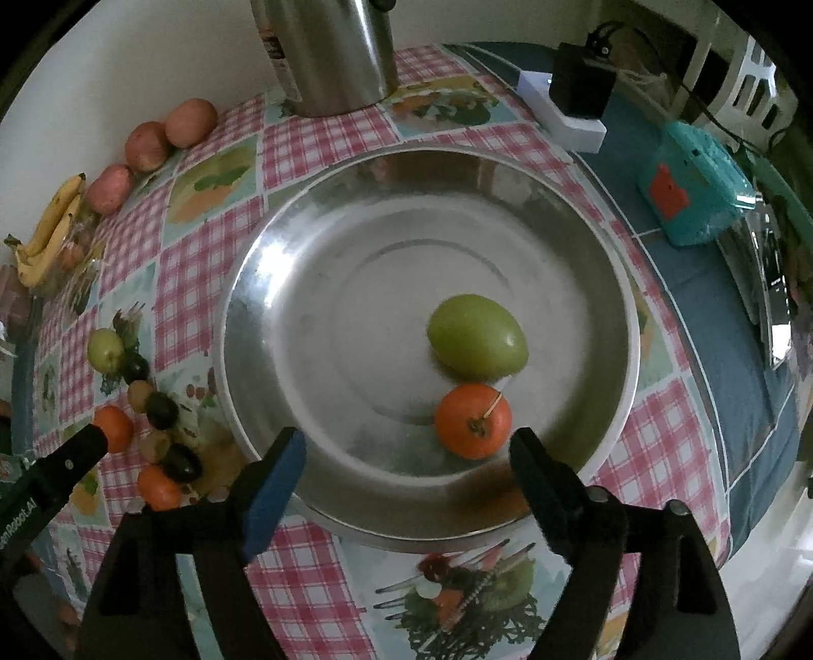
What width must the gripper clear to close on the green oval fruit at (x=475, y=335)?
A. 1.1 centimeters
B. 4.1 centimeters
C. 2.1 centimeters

B

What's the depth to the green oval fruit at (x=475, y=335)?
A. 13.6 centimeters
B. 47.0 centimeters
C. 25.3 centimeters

A

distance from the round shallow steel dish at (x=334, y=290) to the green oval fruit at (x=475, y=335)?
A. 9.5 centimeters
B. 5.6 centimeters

A

